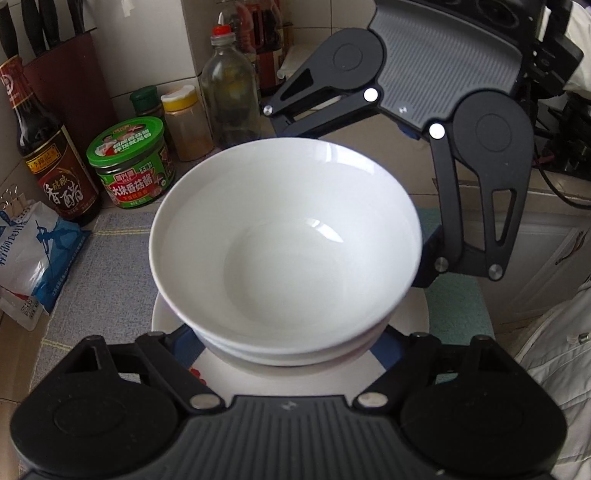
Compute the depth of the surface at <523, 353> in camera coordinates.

401 mm

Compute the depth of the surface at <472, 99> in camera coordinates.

101 mm

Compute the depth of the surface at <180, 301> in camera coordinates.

92 mm

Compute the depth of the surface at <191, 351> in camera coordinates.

112 mm

